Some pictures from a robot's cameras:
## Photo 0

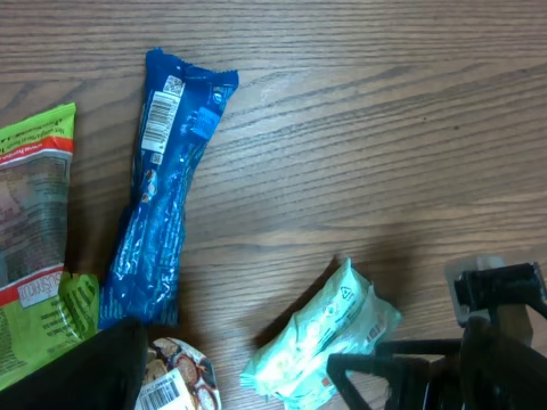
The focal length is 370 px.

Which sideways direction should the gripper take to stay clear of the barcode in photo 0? right
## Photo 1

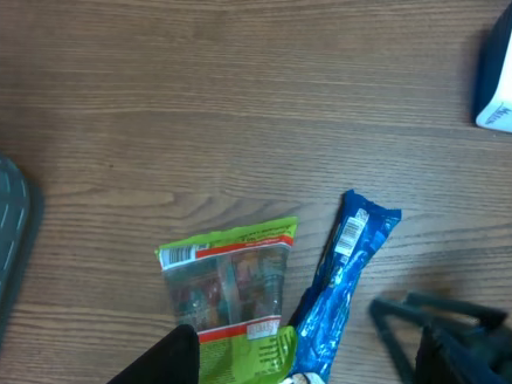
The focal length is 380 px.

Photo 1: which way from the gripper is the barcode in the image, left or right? right
